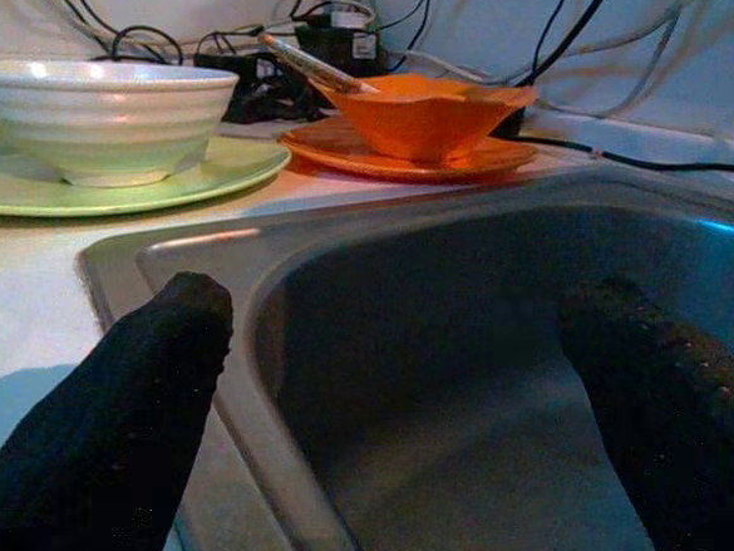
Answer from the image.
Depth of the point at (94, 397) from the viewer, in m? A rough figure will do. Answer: 0.06 m
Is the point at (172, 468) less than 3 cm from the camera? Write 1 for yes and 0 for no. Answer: 0
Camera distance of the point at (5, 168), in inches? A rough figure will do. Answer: 13 in
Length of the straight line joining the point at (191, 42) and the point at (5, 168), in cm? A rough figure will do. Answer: 56 cm
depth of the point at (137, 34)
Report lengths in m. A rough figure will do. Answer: 0.75 m
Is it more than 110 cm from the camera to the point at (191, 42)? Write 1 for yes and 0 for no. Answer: 0
